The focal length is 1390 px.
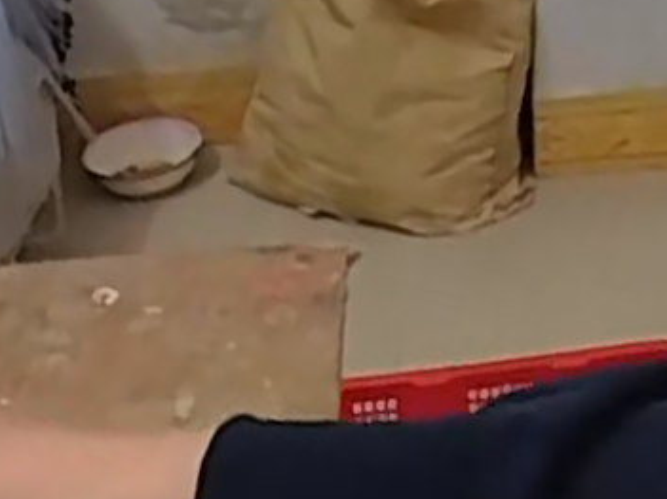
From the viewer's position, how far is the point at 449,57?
1765 millimetres

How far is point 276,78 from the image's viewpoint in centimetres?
178.2

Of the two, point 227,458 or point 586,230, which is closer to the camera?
point 227,458

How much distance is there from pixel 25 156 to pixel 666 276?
85.1cm

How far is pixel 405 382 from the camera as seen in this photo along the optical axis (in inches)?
51.97

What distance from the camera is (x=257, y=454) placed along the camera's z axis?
1.221ft

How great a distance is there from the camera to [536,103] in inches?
75.95

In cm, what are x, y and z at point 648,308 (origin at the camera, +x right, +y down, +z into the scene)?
(42.1, 7.9, 183.7)

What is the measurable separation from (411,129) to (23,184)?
494mm

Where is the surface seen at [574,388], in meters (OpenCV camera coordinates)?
(0.063, 0.036, 0.362)

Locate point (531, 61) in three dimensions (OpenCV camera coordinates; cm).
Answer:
(26.7, -25.4, 185.2)

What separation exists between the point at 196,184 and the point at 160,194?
0.055 m

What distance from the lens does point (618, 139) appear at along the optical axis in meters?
1.976

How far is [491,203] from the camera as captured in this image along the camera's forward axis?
1.913 metres

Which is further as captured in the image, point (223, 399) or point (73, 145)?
point (73, 145)

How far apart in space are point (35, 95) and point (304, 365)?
1.231m

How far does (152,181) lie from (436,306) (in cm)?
44.0

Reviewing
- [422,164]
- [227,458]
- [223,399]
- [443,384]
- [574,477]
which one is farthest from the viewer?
[422,164]

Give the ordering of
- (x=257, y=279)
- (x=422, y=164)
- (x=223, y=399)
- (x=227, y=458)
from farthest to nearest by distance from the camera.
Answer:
(x=422, y=164) → (x=257, y=279) → (x=223, y=399) → (x=227, y=458)

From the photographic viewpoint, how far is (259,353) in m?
0.518

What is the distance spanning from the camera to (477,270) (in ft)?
6.189

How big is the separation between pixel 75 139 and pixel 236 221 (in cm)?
25.1
